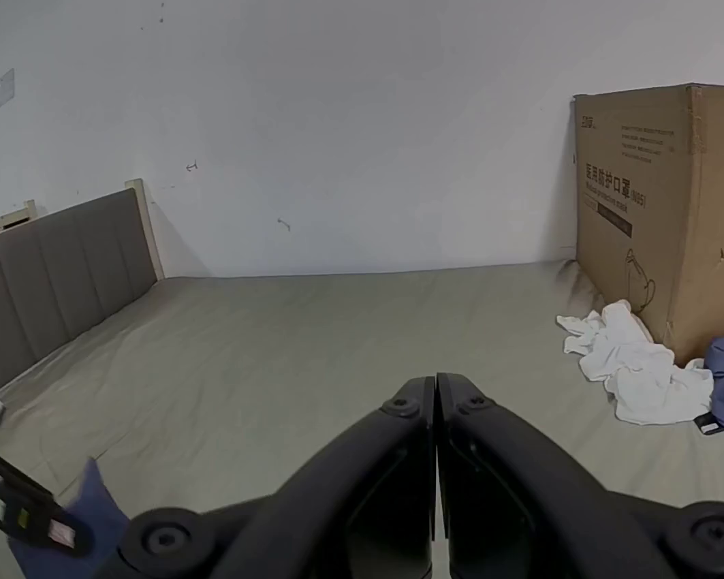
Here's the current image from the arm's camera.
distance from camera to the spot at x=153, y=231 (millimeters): 1393
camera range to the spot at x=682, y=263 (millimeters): 451
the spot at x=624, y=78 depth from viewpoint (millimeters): 800
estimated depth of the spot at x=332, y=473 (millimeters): 71
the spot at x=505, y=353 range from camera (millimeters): 710
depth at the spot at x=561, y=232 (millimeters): 1047
